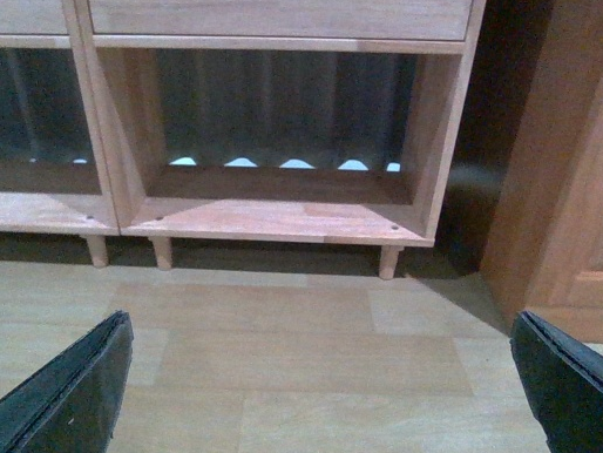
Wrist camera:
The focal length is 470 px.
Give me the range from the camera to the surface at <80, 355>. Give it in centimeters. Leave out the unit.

8.2

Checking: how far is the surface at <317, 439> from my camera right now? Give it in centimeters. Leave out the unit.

65.5

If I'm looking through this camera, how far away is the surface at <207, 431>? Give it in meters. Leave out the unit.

0.656

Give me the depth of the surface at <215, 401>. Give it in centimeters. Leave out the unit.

69.6

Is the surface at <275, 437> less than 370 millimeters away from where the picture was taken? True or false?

false

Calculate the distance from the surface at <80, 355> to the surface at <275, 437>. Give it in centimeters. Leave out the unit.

63.5

